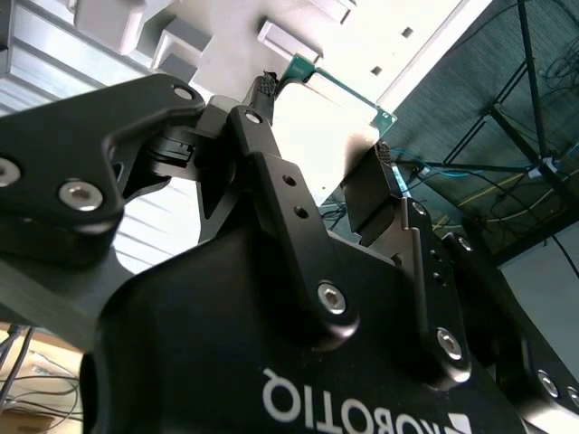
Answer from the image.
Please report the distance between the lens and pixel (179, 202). 45.3 centimetres.
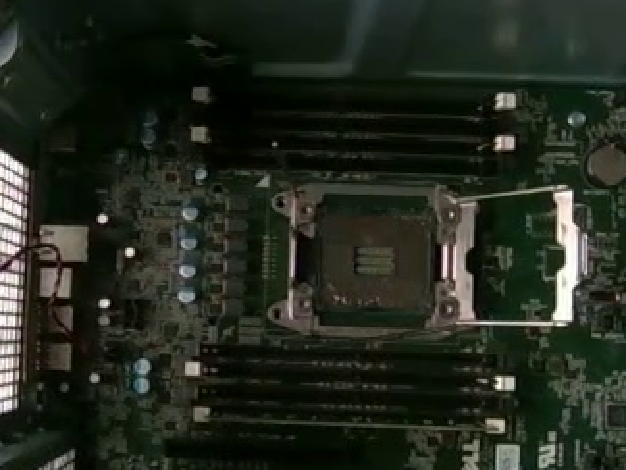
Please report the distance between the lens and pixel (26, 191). 34.4 centimetres.
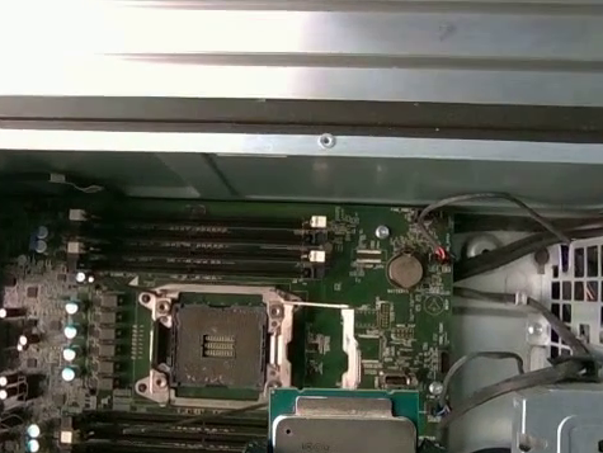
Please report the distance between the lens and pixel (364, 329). 30.9 centimetres.
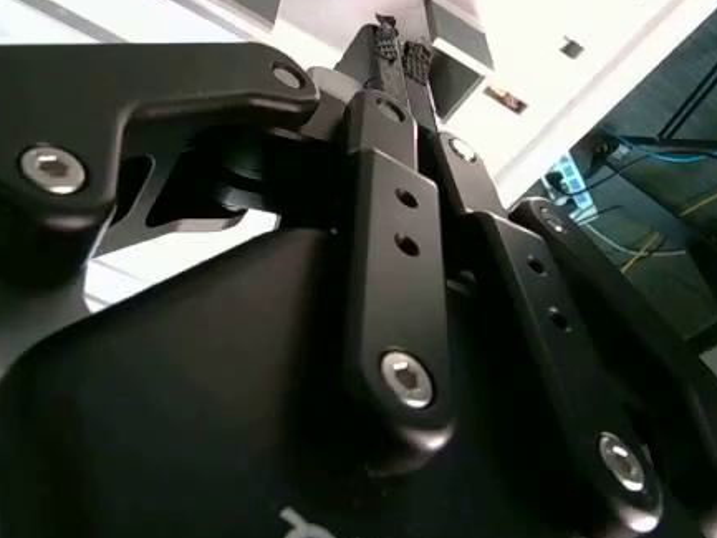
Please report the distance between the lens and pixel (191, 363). 6.9 centimetres.
